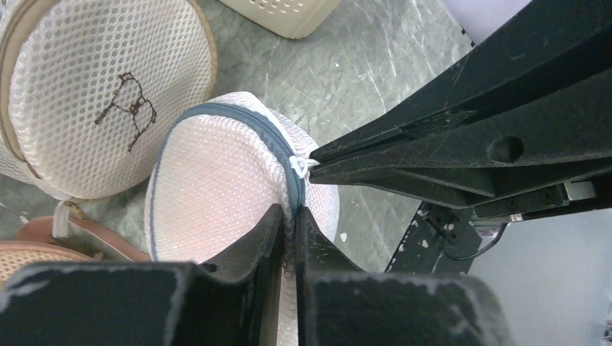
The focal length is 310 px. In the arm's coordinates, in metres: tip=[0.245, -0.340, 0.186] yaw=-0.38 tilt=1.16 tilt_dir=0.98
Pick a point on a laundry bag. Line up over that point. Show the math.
Laundry bag: pixel (234, 163)
Going straight down, the gripper lands at: (220, 227)
Offset right in the image ≈ -0.026 m (measured parallel to the ground, though from here the point appears right of the landing spot)
Offset up in the image ≈ 0.023 m
Image right, in the arm's axes = (cos(yaw), sin(yaw)) = (cos(-0.38), sin(-0.38)) = (0.929, -0.371)
Image up, in the arm's axes = (-sin(yaw), cos(yaw)) = (0.371, 0.929)
Move = offset right * image right + offset up * image up = -0.026 * (0.929, -0.371) + 0.023 * (0.371, 0.929) = (-0.016, 0.031) m
New position = tip + move = (0.245, -0.340) + (-0.016, 0.031) = (0.229, -0.309) m
Length of the move = sqrt((-0.016)^2 + 0.031^2) = 0.035 m
Lined up before the move (within 0.02 m)? 0.035 >= 0.02, so no
